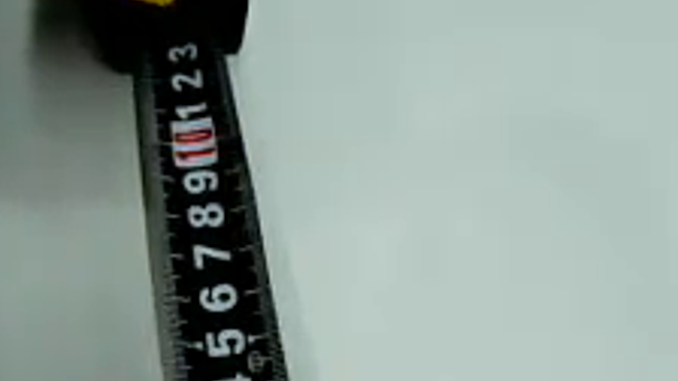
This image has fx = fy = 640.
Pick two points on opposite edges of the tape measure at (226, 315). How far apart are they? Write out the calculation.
Physical size ≈ 2.3 cm
Opposite edges: (163, 327), (273, 307)
Size in the image = √((273 − 163)² + (327 − 307)²) = 112 px
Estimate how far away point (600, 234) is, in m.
0.145
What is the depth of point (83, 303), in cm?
14.7
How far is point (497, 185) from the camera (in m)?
0.152
